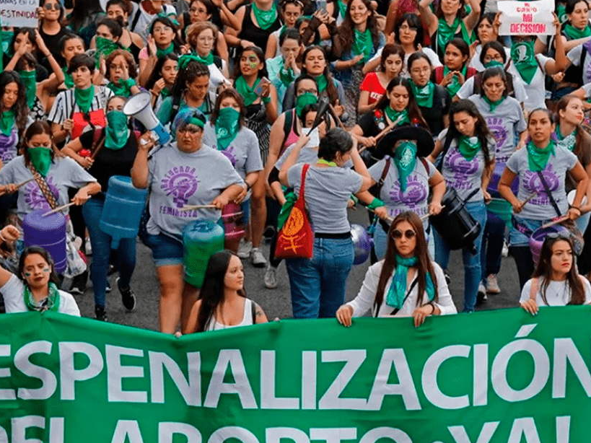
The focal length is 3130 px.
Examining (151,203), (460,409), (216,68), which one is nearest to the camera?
(460,409)

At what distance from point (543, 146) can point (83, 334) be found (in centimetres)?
635

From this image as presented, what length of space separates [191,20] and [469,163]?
711 cm

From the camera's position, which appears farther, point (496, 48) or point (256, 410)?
point (496, 48)

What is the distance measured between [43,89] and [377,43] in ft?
12.0

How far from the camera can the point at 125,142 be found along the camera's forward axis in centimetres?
2378

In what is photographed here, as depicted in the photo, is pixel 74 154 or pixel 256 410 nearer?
pixel 256 410

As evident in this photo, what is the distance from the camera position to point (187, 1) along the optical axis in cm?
3221

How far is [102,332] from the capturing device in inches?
684

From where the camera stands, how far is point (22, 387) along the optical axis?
17.5 meters

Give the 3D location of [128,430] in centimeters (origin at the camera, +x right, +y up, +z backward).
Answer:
(-93, -116, -1745)

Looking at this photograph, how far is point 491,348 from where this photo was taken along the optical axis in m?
17.3

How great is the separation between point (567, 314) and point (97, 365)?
263cm

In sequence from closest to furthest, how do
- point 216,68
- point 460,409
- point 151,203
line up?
point 460,409
point 151,203
point 216,68

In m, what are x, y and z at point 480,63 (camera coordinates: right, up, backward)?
(1.64, 1.41, -27.81)

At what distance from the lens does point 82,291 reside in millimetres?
24727

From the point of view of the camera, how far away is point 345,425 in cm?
1741

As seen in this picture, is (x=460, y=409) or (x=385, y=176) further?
(x=385, y=176)

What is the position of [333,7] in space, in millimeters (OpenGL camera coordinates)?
(384, 2189, -32021)

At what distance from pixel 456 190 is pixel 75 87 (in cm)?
398

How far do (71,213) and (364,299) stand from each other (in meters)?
6.79

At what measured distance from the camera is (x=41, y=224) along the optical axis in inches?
880

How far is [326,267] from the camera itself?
21273 mm
